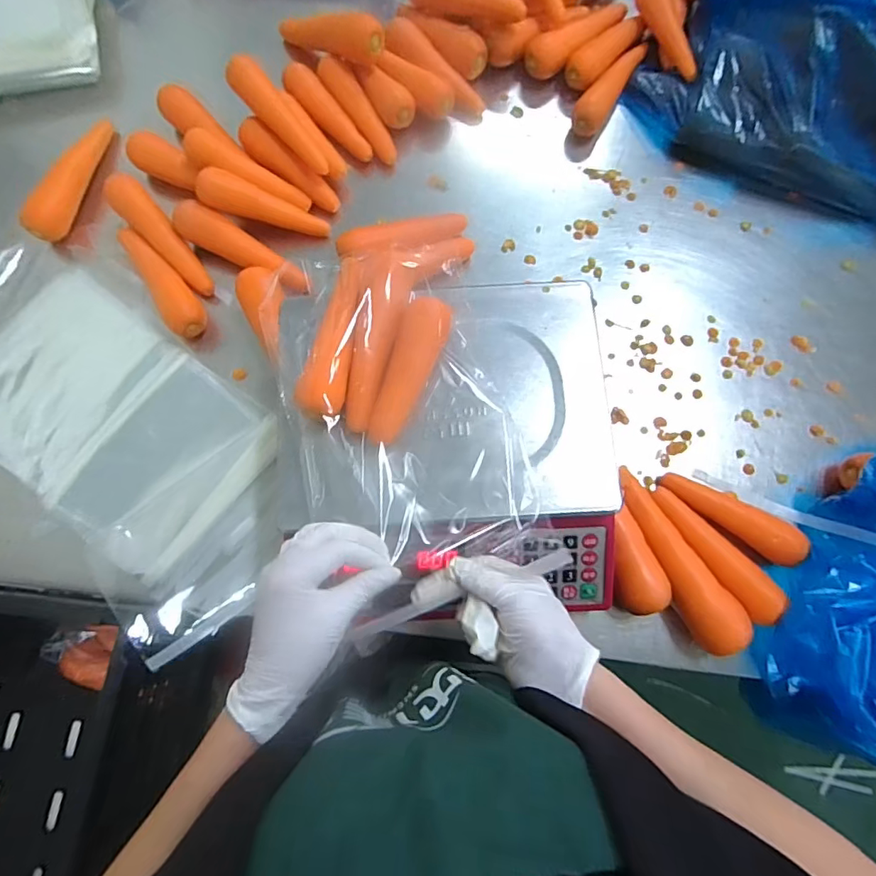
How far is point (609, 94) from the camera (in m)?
0.645
